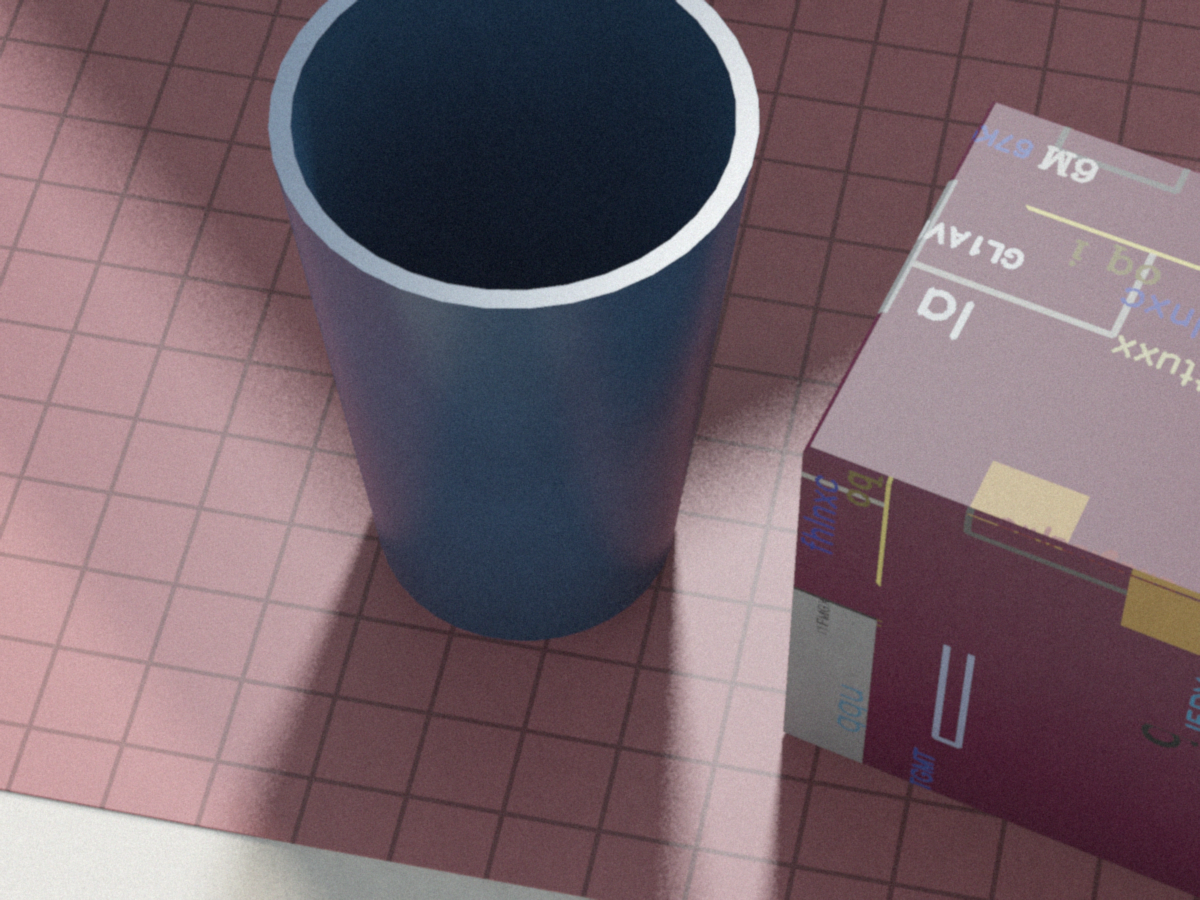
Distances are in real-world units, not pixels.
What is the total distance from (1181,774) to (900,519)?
5.8 centimetres

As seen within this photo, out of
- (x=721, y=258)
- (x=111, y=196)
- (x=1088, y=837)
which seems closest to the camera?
(x=721, y=258)

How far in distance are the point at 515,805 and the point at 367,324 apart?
9.0cm

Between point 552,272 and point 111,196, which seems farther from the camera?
point 111,196

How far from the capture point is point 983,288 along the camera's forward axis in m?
0.54

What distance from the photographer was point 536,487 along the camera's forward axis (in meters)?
0.55

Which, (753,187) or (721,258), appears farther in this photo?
(753,187)

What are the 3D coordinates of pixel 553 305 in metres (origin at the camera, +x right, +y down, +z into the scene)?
(-0.006, -0.019, 0.506)

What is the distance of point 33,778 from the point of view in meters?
0.58

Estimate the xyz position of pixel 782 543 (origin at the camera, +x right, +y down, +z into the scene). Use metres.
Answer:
(0.029, 0.015, 0.602)

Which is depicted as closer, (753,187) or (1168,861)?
(1168,861)

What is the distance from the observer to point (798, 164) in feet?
2.12

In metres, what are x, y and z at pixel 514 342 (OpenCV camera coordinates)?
(-0.012, -0.014, 0.513)

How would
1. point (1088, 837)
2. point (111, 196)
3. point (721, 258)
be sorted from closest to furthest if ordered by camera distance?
point (721, 258)
point (1088, 837)
point (111, 196)

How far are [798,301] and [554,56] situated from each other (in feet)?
0.29

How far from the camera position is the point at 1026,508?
51.4cm

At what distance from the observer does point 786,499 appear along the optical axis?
607mm

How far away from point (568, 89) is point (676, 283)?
5.7 centimetres

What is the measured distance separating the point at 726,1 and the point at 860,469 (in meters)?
0.17

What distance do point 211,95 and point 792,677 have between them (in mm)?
161

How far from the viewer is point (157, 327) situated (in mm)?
627

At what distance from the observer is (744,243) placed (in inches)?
25.08

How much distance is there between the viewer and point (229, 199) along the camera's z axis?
0.64m
